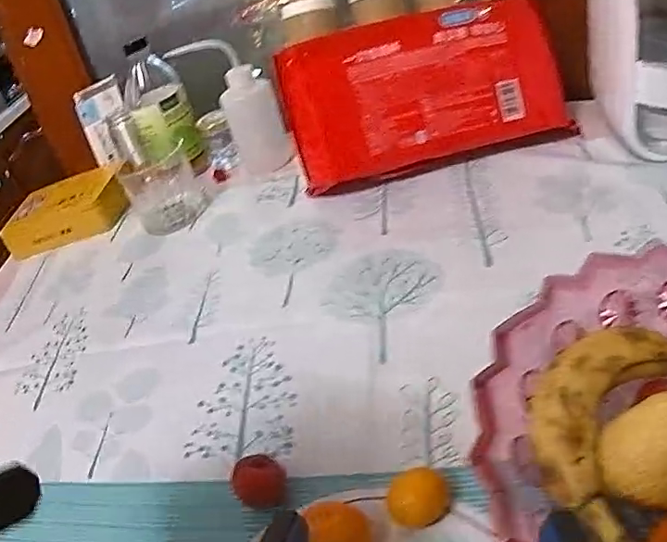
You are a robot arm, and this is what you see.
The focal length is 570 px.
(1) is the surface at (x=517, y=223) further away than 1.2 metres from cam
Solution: No.
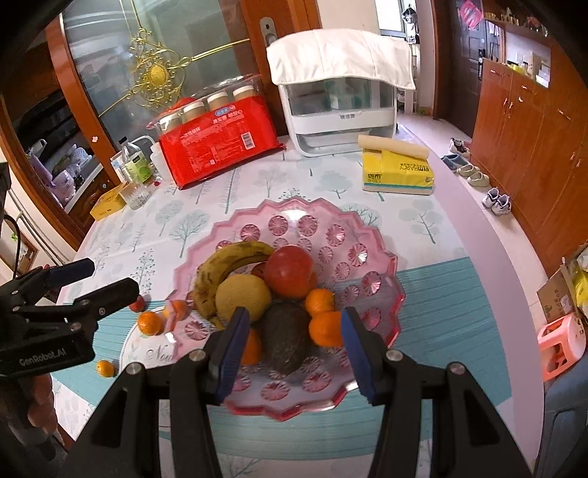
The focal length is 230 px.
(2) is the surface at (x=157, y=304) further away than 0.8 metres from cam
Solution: No.
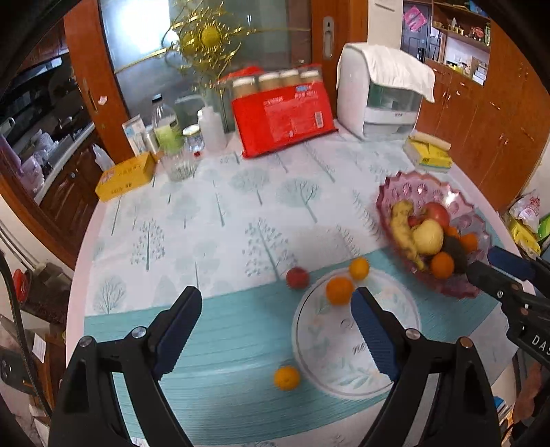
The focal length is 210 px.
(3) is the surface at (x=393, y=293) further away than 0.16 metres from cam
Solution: Yes.
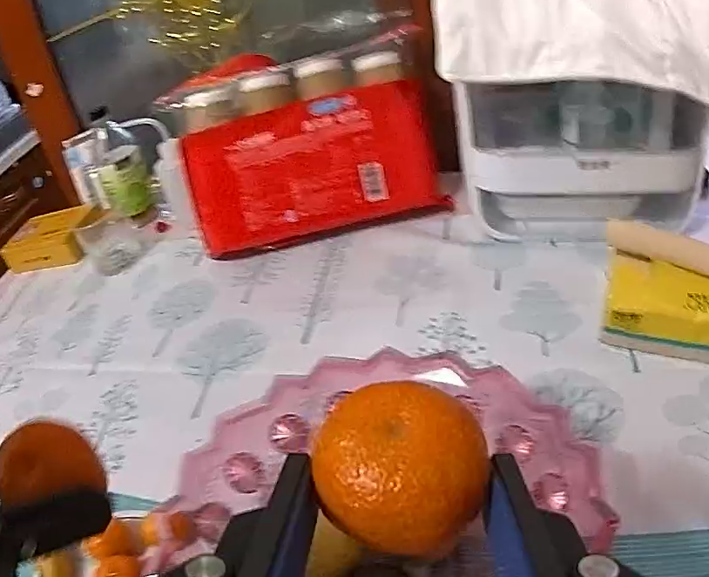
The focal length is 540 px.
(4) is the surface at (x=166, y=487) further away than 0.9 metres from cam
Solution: No.
